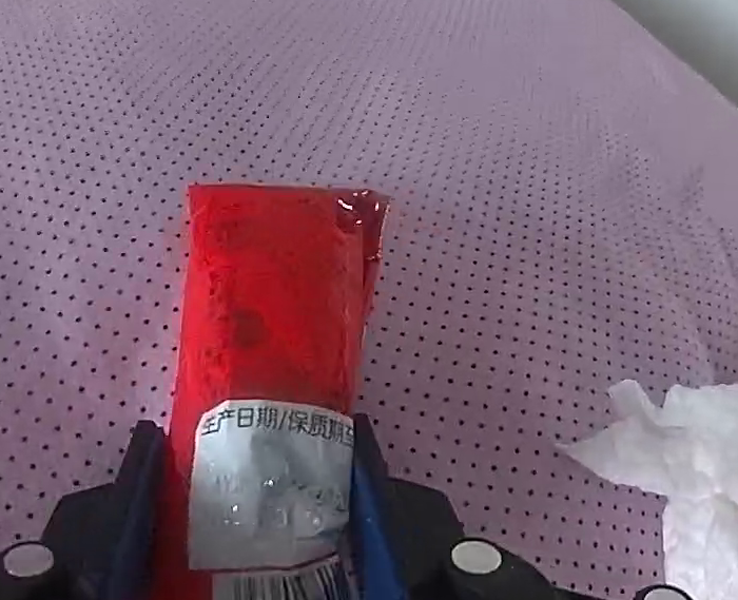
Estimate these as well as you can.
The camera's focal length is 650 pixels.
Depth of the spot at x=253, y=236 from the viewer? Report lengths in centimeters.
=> 12.4 cm
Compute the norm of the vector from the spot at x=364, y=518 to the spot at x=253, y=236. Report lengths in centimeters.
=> 5.9 cm
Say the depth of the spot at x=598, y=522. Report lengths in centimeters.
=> 13.3 cm
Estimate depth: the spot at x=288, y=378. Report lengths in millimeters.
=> 108 mm
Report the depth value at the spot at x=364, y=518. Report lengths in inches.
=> 3.6 in
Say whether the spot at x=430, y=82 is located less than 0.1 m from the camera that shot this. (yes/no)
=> no
